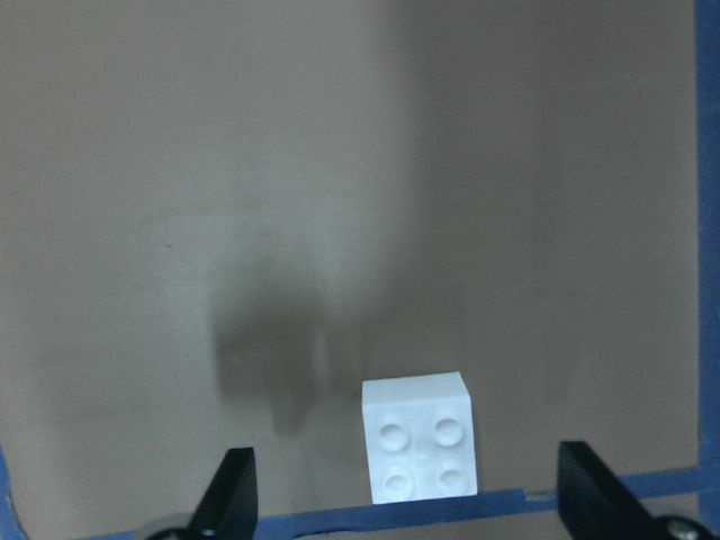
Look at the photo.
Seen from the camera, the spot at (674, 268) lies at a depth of 164 millimeters.
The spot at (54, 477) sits 176 millimeters from the camera.
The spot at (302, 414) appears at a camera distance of 172 millimeters.
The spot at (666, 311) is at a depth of 166 millimeters.
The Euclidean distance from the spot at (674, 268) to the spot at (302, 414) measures 128 millimeters.
